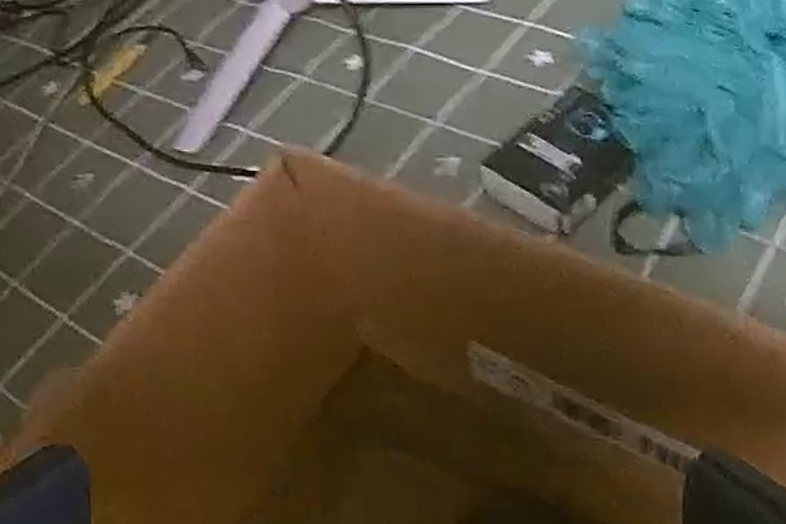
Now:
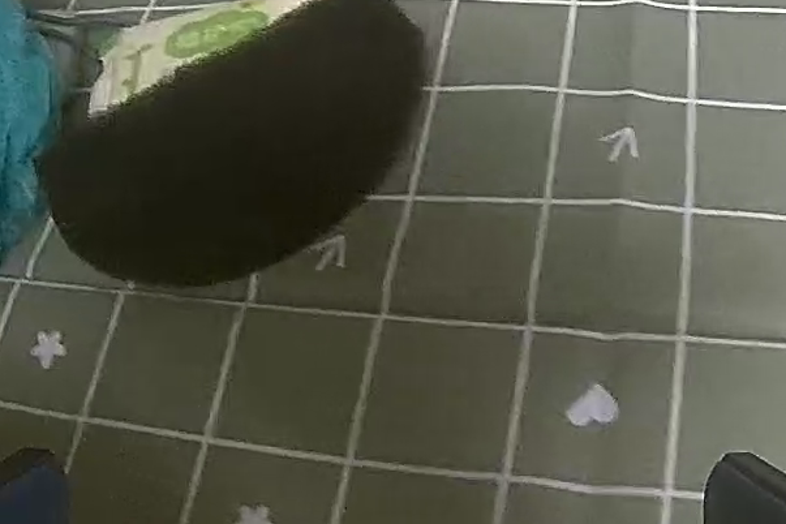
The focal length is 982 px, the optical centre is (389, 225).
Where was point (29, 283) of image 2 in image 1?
[782, 248]
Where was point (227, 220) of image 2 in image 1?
out of view
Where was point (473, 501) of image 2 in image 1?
out of view
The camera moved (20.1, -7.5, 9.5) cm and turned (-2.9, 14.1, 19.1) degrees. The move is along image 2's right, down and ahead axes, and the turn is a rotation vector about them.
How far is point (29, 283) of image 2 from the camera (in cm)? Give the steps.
Match in image 1: (782, 248)
Lens distortion: too large to triangulate
Depth by eye ≈ 35.8 cm
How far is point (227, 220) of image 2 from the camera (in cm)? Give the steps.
Match in image 1: out of view, so can't triangulate
Depth by eye ≈ 31.2 cm
